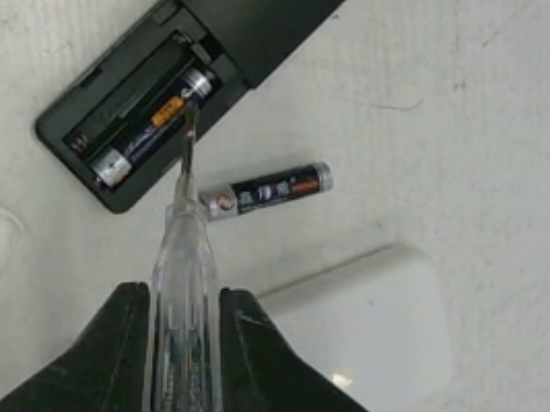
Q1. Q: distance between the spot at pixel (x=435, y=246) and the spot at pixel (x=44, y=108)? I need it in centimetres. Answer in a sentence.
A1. The vector from the spot at pixel (x=435, y=246) to the spot at pixel (x=44, y=108) has a length of 14.5 cm.

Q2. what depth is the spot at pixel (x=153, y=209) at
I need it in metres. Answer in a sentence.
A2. The spot at pixel (x=153, y=209) sits 0.248 m from the camera.

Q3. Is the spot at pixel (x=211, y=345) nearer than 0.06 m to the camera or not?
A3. no

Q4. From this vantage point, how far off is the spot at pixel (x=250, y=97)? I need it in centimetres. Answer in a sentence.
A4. Seen from the camera, the spot at pixel (x=250, y=97) lies at a depth of 25.2 cm.

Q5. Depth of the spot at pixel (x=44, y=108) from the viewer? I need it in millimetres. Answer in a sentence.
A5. From where the picture was taken, the spot at pixel (x=44, y=108) is about 229 mm away.

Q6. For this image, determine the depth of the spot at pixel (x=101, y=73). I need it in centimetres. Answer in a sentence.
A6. The camera sees the spot at pixel (x=101, y=73) at a depth of 22.7 cm.

